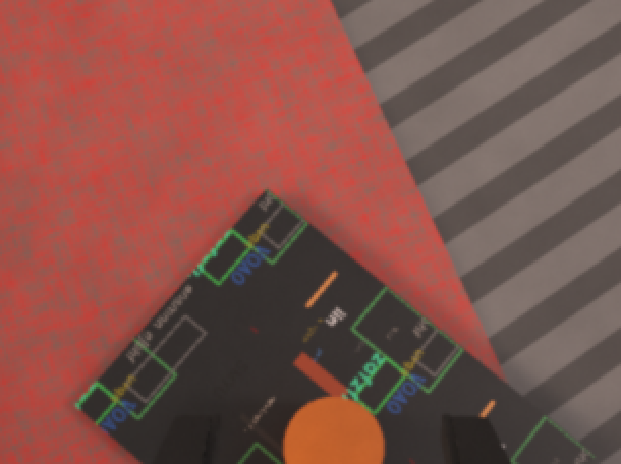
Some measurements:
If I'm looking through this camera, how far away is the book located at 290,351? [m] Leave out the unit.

0.435

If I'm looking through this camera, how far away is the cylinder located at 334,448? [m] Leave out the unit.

0.338

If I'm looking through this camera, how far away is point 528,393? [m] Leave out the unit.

0.446

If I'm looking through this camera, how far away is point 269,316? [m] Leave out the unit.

0.439

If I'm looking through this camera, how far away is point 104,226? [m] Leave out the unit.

0.462

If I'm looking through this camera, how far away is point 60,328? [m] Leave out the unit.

0.448

